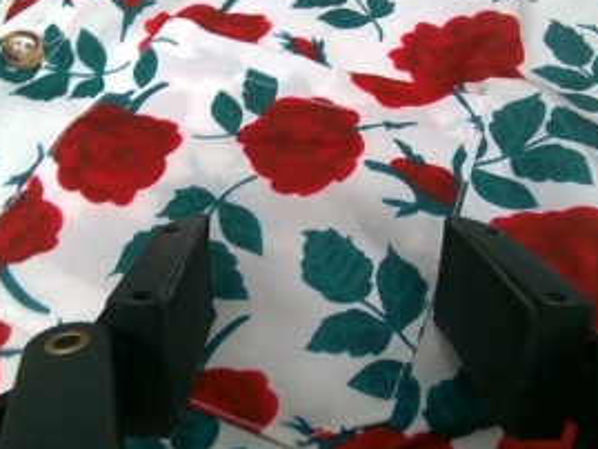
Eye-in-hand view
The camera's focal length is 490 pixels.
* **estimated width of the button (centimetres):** 1.2
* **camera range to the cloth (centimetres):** 13.7
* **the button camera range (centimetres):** 14.4
